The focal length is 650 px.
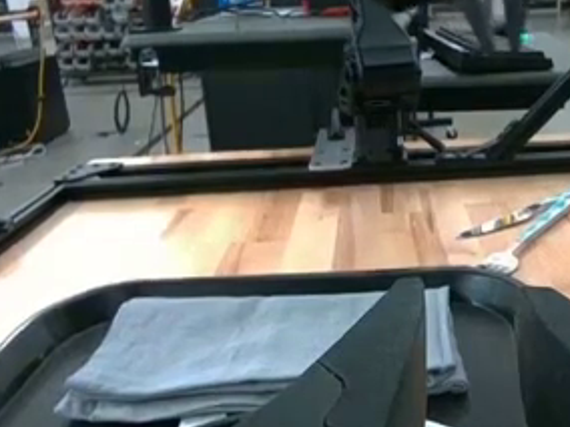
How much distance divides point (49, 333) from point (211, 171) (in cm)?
34.3

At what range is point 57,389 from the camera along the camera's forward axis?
440mm

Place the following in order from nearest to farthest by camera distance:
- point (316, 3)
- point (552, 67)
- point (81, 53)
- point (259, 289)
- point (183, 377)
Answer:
point (183, 377), point (259, 289), point (552, 67), point (316, 3), point (81, 53)

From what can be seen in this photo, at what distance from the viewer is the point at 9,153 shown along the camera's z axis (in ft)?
12.681

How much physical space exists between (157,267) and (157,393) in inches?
8.31

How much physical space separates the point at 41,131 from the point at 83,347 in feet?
12.175

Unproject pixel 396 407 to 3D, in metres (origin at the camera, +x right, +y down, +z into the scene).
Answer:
(0.012, 0.021, 0.070)

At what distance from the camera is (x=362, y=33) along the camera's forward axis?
0.673 metres

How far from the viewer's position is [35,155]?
150.24 inches

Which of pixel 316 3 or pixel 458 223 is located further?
pixel 316 3

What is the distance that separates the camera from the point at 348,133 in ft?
2.686

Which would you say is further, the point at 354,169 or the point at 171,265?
the point at 354,169

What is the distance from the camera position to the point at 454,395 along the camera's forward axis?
1.243 feet

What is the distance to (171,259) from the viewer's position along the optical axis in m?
0.596

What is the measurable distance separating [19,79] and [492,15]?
382.5 centimetres

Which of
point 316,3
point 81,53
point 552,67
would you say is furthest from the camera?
point 81,53

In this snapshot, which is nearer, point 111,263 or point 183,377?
point 183,377

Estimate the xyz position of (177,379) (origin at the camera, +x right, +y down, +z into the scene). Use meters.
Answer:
(-0.058, 0.095, 0.393)

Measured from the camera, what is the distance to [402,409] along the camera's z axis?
7.5 centimetres

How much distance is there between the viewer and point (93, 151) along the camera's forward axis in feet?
12.410

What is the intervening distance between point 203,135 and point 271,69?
1.697 feet

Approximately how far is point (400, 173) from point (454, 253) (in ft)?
0.652

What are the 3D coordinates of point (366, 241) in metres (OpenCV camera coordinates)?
(0.075, 0.025, 0.587)
